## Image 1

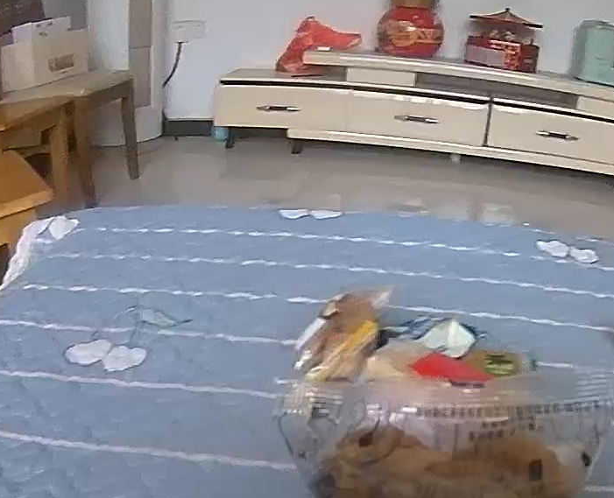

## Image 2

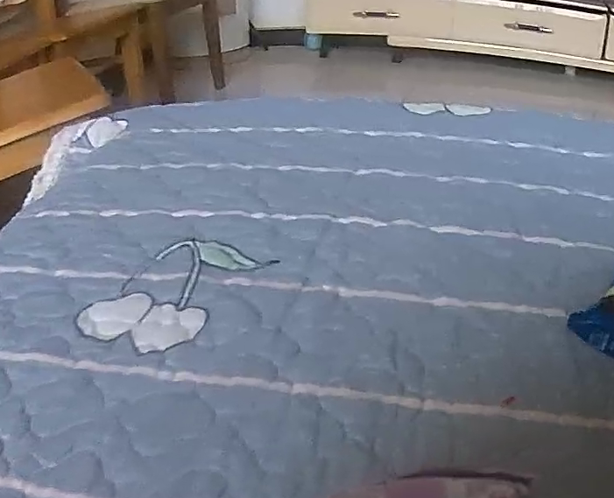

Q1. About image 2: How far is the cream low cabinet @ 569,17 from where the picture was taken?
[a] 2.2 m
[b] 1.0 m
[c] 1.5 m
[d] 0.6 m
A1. [a] 2.2 m

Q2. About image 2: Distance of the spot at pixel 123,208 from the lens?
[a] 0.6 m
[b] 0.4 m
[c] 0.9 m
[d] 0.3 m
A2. [b] 0.4 m

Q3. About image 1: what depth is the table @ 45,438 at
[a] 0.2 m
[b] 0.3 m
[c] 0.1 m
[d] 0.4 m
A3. [d] 0.4 m

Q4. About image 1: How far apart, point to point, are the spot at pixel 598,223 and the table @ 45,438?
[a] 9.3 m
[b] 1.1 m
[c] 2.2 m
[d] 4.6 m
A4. [c] 2.2 m

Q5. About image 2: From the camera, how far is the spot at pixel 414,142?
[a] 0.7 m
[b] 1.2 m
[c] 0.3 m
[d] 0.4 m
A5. [d] 0.4 m

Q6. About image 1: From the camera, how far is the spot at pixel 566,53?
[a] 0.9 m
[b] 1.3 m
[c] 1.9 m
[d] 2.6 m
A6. [d] 2.6 m

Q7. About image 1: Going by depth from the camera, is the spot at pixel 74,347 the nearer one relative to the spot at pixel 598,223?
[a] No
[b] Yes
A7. [b] Yes

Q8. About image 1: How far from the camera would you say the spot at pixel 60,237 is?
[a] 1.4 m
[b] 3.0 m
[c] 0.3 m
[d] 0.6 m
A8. [d] 0.6 m

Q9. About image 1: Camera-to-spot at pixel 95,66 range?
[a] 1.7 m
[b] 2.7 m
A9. [b] 2.7 m

